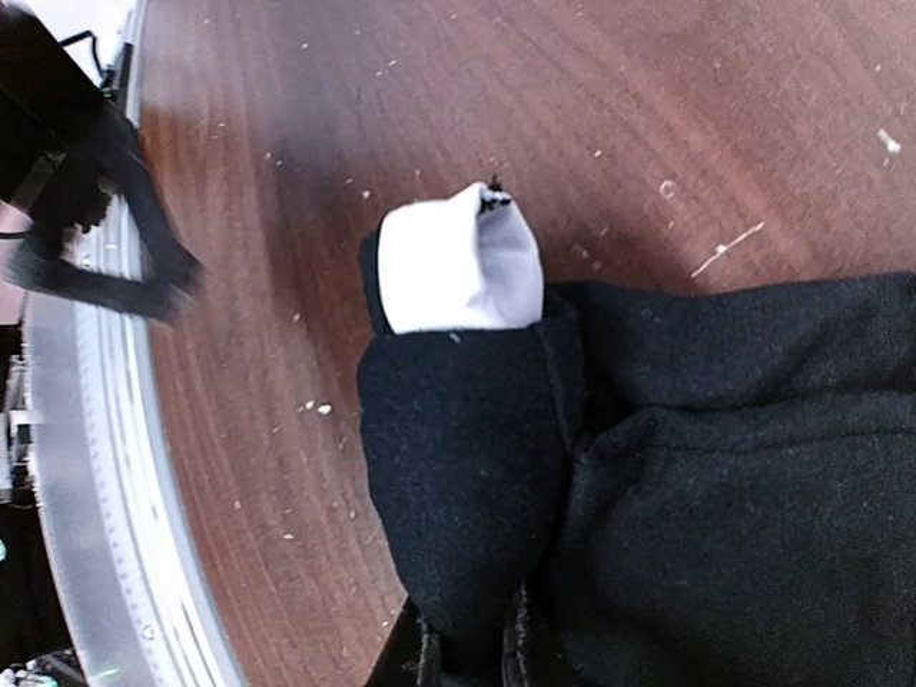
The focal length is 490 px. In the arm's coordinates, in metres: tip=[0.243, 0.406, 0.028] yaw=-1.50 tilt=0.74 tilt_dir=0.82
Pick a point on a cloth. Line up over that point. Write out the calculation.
Cloth: at (679, 471)
Where the gripper would land: (472, 600)
Gap right in the picture ≈ 0.040 m
Gap up in the picture ≈ 0.029 m
Picture right, in the arm's axes = (cos(yaw), sin(yaw)) = (cos(-1.50), sin(-1.50)) = (0.071, -0.997)
Picture up, in the arm's axes = (-sin(yaw), cos(yaw)) = (0.997, 0.071)
Move = gap right × picture right + gap up × picture up = 0.040 × (0.071, -0.997) + 0.029 × (0.997, 0.071) = (0.032, -0.038) m
New position = tip + move = (0.243, 0.406) + (0.032, -0.038) = (0.275, 0.368) m
Length of the move = √(0.032² + (-0.038)²) = 0.050 m
Lined up before moving (within 0.02 m)? 0.050 ≥ 0.02, so no
